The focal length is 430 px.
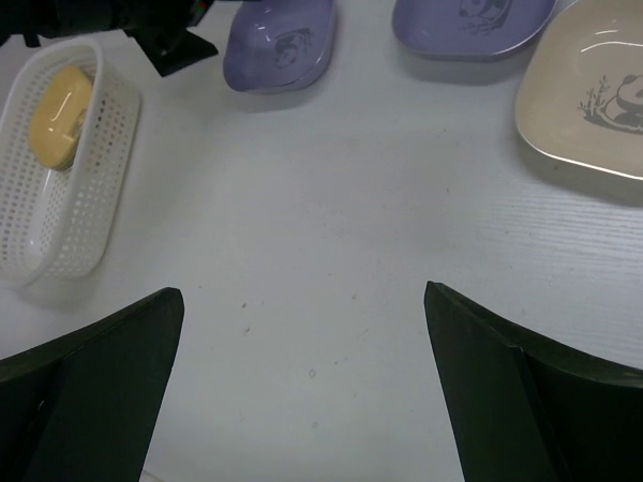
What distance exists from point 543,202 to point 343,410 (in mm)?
245

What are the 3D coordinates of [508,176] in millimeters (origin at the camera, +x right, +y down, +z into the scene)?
(157, -55, 356)

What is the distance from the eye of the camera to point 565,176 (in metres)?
0.34

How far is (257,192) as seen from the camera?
0.48 m

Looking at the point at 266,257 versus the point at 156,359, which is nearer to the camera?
the point at 156,359

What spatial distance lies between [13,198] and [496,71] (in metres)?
0.70

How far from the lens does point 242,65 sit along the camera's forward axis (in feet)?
1.68

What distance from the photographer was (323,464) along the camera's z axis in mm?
377

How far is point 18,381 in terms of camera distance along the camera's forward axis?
0.230ft

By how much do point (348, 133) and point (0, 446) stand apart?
410 mm

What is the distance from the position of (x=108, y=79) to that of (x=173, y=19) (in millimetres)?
210

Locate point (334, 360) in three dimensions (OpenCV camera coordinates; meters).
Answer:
(0.012, 0.111, 0.393)

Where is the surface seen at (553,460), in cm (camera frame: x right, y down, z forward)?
(3.8, 3.6, 6.9)

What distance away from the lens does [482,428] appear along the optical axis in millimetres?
99

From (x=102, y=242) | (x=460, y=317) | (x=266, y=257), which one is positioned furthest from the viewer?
(x=102, y=242)

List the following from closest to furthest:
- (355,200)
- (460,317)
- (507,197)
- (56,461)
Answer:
1. (56,461)
2. (460,317)
3. (507,197)
4. (355,200)

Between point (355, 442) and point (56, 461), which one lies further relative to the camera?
point (355, 442)

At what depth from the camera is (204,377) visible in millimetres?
459

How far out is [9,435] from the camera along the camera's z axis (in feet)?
0.22

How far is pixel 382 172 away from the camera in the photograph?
1.352 ft

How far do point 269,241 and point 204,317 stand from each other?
0.383ft

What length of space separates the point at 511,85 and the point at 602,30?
7.4cm

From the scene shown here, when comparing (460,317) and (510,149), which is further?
(510,149)
